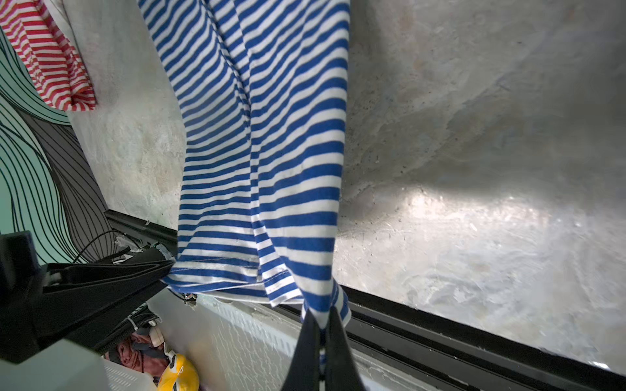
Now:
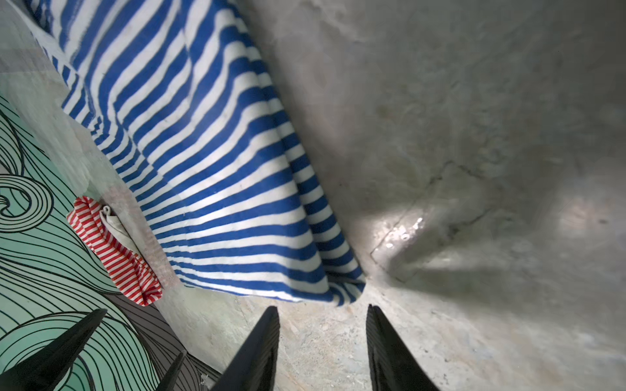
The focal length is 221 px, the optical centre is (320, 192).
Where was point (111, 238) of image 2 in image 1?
[46, 15]
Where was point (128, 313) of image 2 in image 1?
[45, 143]
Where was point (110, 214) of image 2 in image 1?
out of view
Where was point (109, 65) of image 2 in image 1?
out of view
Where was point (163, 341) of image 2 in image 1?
[80, 189]
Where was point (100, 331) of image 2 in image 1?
[3, 145]
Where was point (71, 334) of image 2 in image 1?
out of view
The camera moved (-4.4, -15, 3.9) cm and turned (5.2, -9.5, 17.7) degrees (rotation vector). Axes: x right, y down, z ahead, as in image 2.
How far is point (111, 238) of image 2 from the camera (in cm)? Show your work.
Same point in image 1: (46, 15)
Lens distortion: small, but non-square pixels can throw off triangulation
Estimated depth ~ 35.0 cm
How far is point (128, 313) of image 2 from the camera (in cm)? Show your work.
Same point in image 1: (45, 143)
Lens distortion: small, but non-square pixels can throw off triangulation
Estimated depth ~ 52.4 cm
